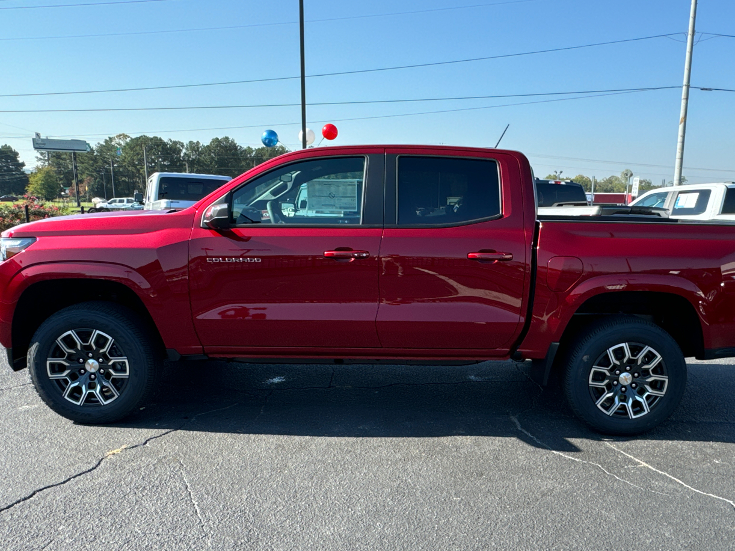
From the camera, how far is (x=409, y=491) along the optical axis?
3.18 metres

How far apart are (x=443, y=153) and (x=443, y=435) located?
1.95 meters

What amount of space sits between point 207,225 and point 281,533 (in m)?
2.10

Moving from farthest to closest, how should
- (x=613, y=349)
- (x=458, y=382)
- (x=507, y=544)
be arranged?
(x=458, y=382) > (x=613, y=349) > (x=507, y=544)

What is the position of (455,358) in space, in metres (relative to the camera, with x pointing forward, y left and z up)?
(4.04, -0.61, -0.58)

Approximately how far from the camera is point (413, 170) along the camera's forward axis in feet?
13.4

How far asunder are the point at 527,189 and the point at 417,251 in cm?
89

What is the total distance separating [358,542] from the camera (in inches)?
106

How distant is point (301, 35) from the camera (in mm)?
17355

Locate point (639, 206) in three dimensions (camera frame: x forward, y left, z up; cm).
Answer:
(1009, -475, 121)

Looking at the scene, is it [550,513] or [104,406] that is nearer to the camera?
[550,513]

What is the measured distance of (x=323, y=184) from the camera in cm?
412

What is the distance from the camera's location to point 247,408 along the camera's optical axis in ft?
14.8

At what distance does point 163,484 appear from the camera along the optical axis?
10.8 feet

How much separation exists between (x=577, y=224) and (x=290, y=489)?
2469 millimetres

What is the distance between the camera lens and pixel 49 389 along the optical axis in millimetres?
4135

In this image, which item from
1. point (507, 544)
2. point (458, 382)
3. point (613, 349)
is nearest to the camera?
point (507, 544)

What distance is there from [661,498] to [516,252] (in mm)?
1693

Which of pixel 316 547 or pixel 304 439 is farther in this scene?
pixel 304 439

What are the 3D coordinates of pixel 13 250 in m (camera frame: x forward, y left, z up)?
(4.13, 2.37, 0.16)

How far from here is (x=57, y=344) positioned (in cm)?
412

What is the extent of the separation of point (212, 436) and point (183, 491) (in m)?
0.76

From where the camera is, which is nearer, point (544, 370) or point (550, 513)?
point (550, 513)
